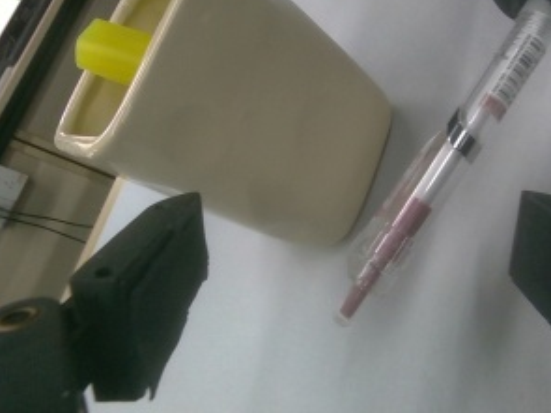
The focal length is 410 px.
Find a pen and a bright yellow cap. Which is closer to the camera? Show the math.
Pen: pixel (383, 242), depth ~ 11.4 cm
Bright yellow cap: pixel (111, 43), depth ~ 15.0 cm
Compare the depths: 11.4 < 15.0
Closer: pen
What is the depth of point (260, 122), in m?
0.135
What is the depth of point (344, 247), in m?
0.185
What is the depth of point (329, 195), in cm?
16.2
